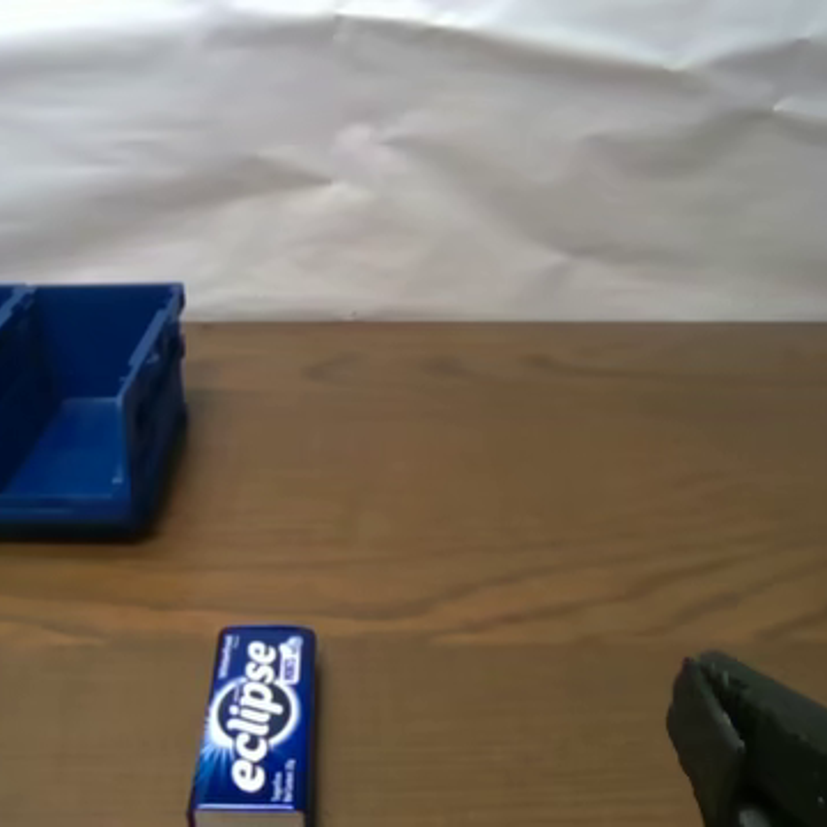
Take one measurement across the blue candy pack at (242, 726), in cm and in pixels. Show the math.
Physical size ~ 3.6 cm
Edge pixels: (205, 725), (311, 728)
Apparent size = sqrt((311 - 205)**2 + (728 - 725)**2) = 106 px
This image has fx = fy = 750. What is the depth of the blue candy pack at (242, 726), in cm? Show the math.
Distance = focal length * physical size / apparent size = 750 * 3.6 / 106 = 25.5 cm
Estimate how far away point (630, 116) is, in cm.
53.4
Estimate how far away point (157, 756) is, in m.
0.276
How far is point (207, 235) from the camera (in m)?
0.578
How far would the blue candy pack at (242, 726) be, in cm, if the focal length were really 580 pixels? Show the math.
Distance = focal length * physical size / apparent size = 580 * 3.6 / 106 = 19.7 cm
